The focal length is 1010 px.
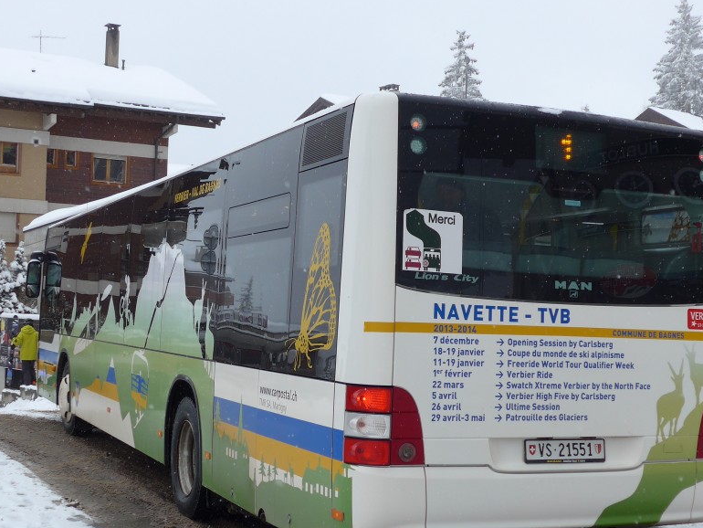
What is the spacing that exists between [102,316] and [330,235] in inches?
246

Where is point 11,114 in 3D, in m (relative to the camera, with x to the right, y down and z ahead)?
(-13.46, -5.90, 40.23)

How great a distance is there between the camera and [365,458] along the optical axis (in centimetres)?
540

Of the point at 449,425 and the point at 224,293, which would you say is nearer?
the point at 449,425

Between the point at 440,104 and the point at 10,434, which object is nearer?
the point at 440,104

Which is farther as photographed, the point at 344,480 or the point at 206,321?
the point at 206,321

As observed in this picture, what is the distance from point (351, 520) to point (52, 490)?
483cm

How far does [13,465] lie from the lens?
10682mm

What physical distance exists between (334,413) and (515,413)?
1033 mm

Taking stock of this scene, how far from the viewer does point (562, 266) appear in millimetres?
5865

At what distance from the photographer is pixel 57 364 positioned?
553 inches

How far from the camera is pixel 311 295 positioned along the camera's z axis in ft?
19.5

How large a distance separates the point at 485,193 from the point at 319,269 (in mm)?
1051

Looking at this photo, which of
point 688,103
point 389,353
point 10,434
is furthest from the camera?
point 688,103

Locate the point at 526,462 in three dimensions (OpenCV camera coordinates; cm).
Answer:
(99, 113, 571)

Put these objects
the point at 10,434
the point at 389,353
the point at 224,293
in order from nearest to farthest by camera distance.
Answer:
the point at 389,353 < the point at 224,293 < the point at 10,434

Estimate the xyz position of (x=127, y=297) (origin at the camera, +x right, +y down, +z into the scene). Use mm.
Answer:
(-2300, 343, 10367)

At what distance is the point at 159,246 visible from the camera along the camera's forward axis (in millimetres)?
9388

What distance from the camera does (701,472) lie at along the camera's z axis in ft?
20.3

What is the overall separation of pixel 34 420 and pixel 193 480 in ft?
28.8

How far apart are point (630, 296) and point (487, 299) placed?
39.2 inches

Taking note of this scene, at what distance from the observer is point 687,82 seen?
75.8m

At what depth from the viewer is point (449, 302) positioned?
556 centimetres
